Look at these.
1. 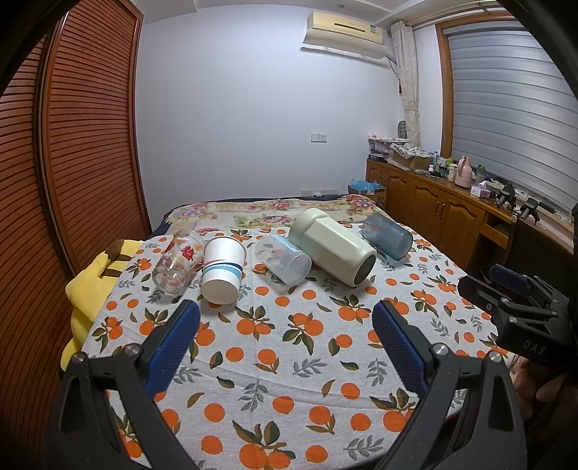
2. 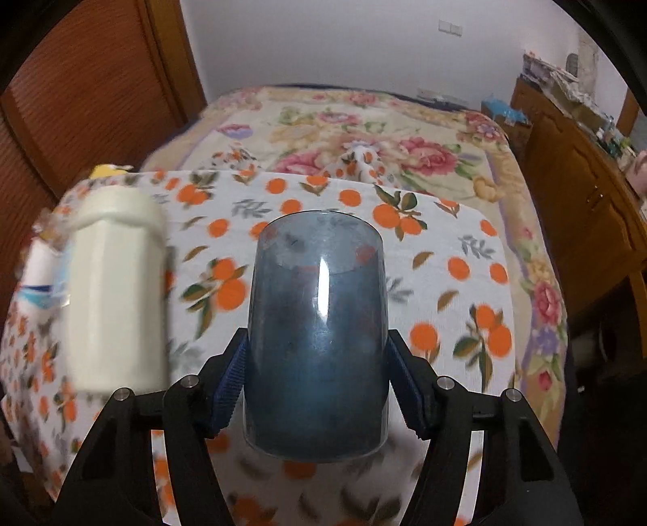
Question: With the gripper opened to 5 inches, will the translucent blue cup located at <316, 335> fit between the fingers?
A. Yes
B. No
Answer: A.

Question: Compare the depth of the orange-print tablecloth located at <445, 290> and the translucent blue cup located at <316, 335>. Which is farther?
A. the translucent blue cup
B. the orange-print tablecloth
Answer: B.

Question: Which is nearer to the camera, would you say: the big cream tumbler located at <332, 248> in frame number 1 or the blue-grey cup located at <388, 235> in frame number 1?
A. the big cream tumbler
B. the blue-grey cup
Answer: A.

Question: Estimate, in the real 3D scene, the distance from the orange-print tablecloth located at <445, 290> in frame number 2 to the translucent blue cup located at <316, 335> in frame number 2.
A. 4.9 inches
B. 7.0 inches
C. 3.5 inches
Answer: A.

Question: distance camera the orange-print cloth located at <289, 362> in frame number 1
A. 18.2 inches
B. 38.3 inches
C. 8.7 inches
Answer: C.

